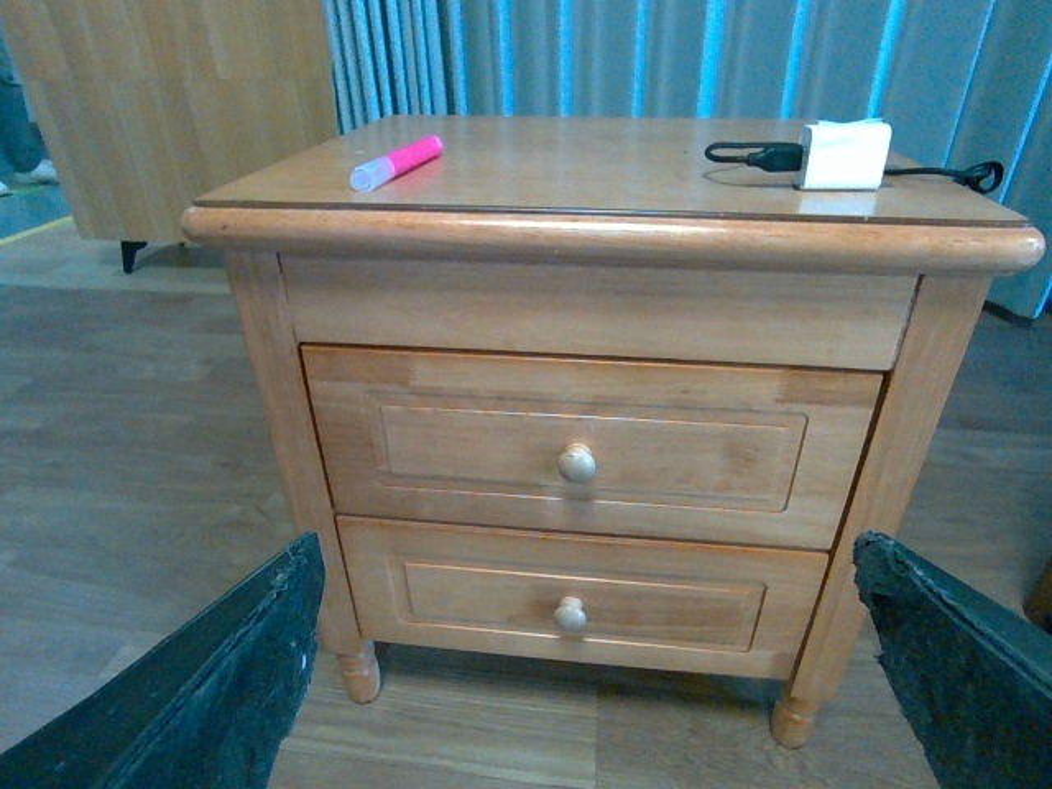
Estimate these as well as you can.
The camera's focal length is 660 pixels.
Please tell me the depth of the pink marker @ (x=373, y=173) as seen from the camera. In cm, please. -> 41.3cm.
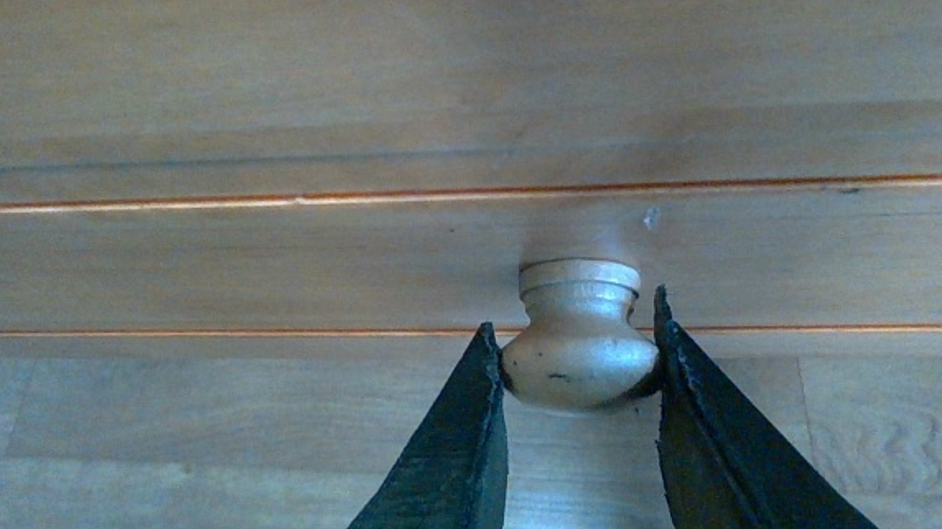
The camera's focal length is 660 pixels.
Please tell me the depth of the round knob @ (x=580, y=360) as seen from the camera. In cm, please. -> 8.5cm.
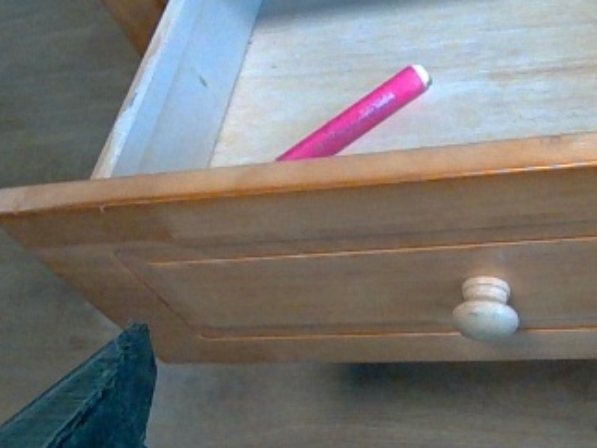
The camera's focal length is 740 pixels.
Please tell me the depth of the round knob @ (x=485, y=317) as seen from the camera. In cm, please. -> 26.7cm.
